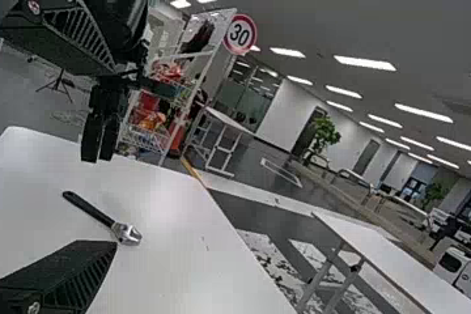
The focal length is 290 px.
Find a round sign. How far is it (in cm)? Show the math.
Position in the image: (241, 35)
Endpoints: (233, 53), (249, 19)
Span in pixels = sqrt((249 - 233)^2 + (53 - 19)^2) = 38 px
Real span: about 43.0 cm
Depth = focal length * real span / span in pixels = 290 * 43.0 / 38 = 328.2 cm
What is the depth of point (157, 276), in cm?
48.3
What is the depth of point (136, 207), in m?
0.663
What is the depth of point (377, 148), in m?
6.595
